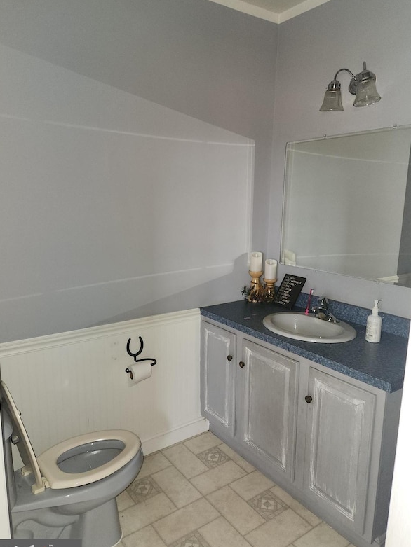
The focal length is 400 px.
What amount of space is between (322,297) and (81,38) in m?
1.81

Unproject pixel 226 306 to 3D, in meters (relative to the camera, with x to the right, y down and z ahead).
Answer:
(0.13, 0.21, 2.51)

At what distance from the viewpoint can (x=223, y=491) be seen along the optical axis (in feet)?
6.87

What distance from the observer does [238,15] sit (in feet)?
7.59

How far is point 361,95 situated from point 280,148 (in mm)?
655

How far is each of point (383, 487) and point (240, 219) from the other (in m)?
1.61

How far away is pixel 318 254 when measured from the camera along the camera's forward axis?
7.87ft

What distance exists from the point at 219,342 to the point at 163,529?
38.2 inches

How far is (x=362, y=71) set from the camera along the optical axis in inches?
78.9

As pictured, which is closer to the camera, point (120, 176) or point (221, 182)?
point (120, 176)

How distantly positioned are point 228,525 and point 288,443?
466 millimetres

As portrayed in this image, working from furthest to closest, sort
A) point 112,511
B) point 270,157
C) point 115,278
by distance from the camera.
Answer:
point 270,157, point 115,278, point 112,511

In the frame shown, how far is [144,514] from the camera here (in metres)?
1.94

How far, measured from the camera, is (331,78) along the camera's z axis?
2.21 metres

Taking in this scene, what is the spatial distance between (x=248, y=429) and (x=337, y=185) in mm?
1471

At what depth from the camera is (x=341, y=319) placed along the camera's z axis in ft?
7.36

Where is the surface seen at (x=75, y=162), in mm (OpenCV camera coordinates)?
(-620, -528, 1905)

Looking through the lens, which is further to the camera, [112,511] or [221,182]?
[221,182]

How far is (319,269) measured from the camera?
2.39 metres

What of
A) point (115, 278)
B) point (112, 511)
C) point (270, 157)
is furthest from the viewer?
point (270, 157)

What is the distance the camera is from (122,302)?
2.16m

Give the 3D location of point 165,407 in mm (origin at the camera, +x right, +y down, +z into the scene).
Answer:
(-243, 809, 2415)

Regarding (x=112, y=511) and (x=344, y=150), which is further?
(x=344, y=150)
